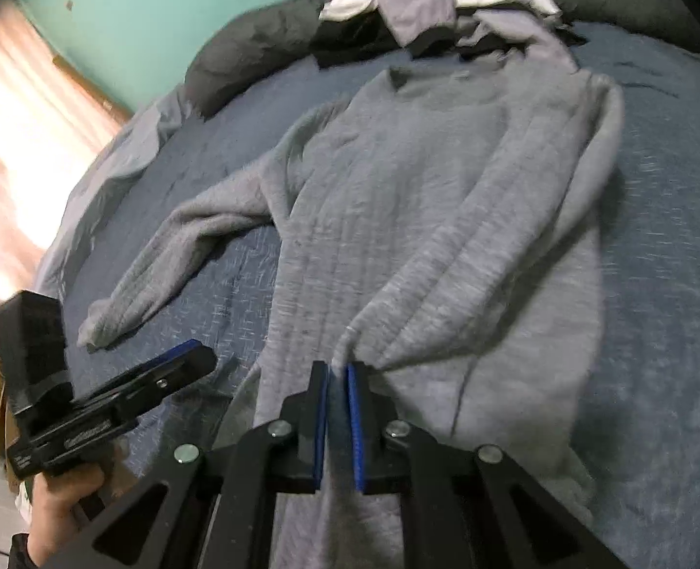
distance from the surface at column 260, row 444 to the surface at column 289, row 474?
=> about 1.2 centimeters
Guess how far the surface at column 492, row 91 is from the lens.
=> about 26.8 centimeters
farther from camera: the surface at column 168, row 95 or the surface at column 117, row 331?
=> the surface at column 168, row 95
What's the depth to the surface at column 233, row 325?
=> about 25.9 centimeters
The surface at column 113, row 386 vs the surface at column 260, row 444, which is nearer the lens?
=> the surface at column 260, row 444
